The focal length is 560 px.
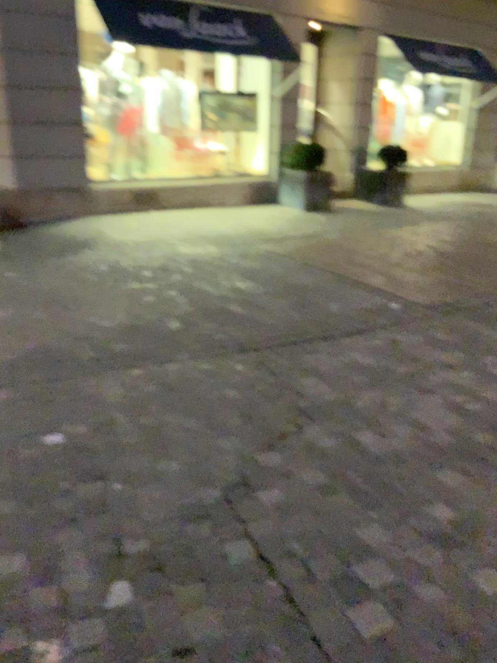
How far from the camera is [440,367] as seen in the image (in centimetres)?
325

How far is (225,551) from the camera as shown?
1790 millimetres

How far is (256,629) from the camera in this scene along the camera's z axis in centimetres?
151

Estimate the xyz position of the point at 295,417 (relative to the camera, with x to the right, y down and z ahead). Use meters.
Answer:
(0.23, 0.44, 2.65)

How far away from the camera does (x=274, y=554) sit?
70.2 inches

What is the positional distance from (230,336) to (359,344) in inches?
32.6

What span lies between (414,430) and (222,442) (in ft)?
2.89

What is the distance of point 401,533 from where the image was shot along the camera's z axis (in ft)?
6.17

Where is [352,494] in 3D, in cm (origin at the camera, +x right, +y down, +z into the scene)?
(39, 63, 208)

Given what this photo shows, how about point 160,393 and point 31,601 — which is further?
point 160,393

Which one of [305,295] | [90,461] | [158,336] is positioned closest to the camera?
[90,461]

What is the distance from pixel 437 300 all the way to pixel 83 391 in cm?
295

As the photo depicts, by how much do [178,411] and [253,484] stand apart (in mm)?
655

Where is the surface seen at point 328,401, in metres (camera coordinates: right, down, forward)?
(0.41, 0.39, 2.81)

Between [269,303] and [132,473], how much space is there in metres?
2.34

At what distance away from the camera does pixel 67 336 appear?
137 inches

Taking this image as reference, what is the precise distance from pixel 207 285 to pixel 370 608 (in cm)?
335

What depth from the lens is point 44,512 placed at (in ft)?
6.35

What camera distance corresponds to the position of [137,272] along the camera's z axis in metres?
4.91

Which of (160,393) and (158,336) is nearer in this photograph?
(160,393)

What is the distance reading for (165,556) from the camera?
69.3 inches

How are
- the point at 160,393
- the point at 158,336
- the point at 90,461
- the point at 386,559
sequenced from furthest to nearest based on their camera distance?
the point at 158,336 > the point at 160,393 > the point at 90,461 > the point at 386,559

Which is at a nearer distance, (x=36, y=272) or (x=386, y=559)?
(x=386, y=559)
